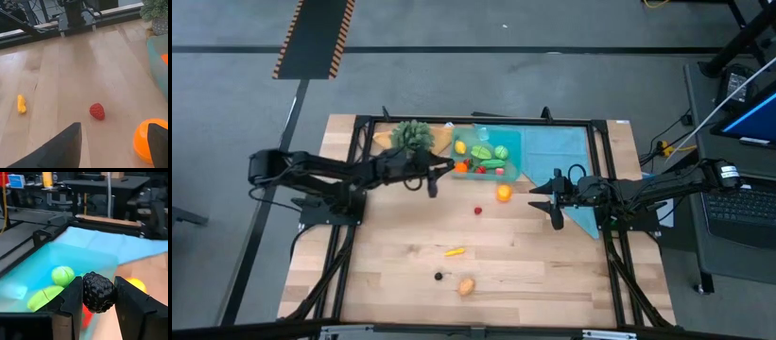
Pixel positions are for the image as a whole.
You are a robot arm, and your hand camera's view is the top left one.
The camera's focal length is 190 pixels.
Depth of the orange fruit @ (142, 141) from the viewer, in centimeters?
22.5 centimeters

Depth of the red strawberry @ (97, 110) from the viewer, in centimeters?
30.3 centimeters

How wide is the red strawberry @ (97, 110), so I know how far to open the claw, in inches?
0.9 inches

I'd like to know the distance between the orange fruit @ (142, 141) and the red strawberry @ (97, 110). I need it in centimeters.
10.1 centimeters

